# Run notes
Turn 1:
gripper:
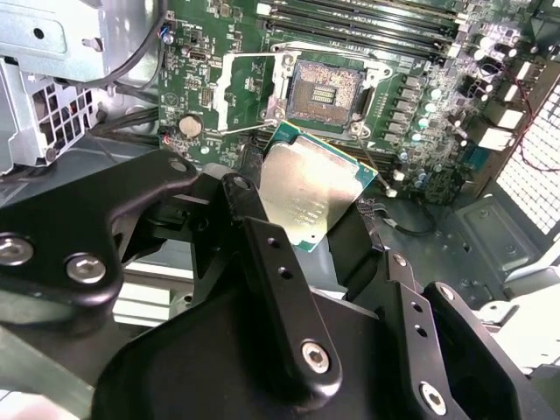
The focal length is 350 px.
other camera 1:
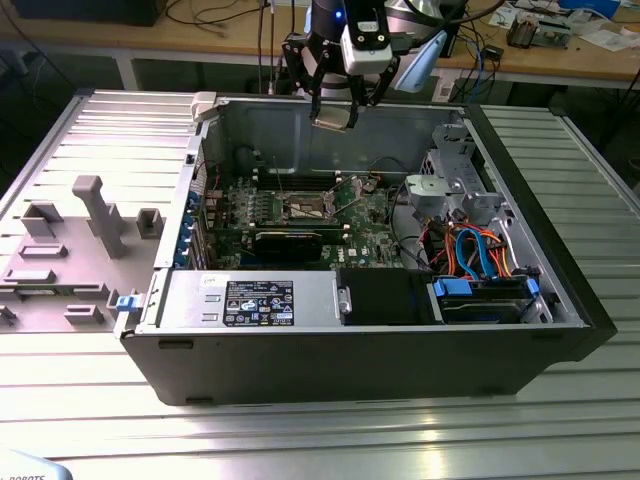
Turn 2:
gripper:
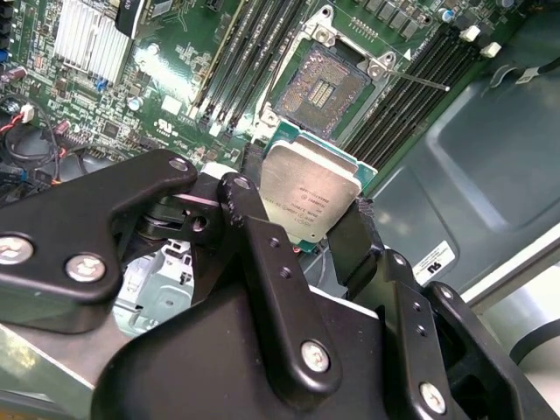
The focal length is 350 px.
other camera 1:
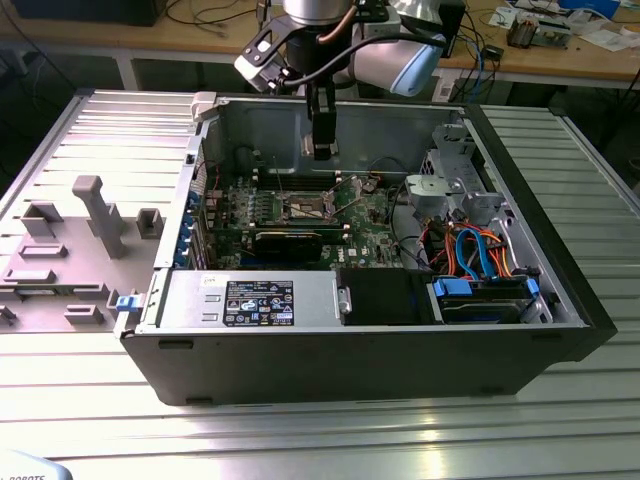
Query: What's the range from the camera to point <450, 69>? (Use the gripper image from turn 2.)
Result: 25.0 cm
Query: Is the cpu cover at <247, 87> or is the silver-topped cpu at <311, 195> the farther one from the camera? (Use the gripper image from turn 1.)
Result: The cpu cover
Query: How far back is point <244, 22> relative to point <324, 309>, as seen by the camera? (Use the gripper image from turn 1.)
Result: 18.5 cm
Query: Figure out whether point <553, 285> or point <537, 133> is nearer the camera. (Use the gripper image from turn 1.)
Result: Point <553, 285>
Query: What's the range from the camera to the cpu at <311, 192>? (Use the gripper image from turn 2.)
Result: 14.6 cm
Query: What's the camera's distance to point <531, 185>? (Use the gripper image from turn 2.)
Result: 18.3 cm
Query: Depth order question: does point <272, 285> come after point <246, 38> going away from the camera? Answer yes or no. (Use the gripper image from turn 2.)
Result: No
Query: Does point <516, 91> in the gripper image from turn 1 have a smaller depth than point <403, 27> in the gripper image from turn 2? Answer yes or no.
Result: No
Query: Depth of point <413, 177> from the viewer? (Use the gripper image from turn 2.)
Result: 27.3 cm
